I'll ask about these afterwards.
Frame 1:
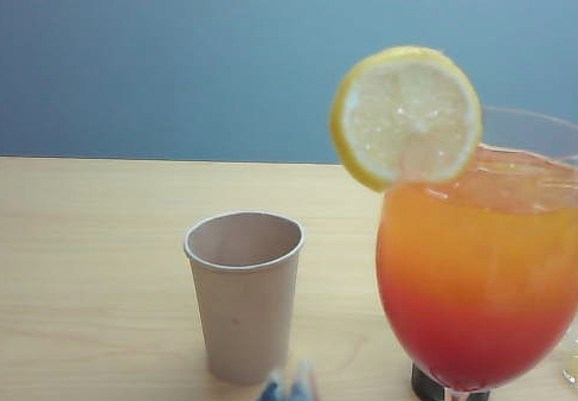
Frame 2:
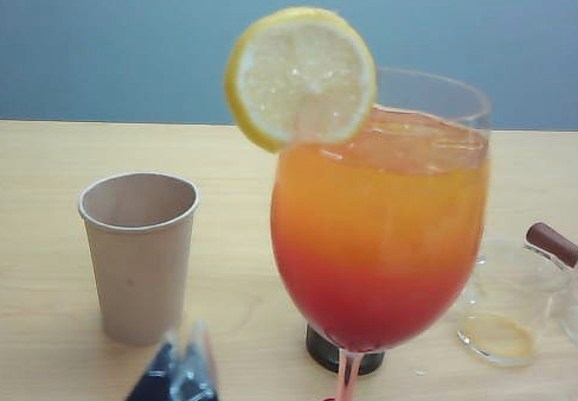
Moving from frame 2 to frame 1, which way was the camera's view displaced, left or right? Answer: left
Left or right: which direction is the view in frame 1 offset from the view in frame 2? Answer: left
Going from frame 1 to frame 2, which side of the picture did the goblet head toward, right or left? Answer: left
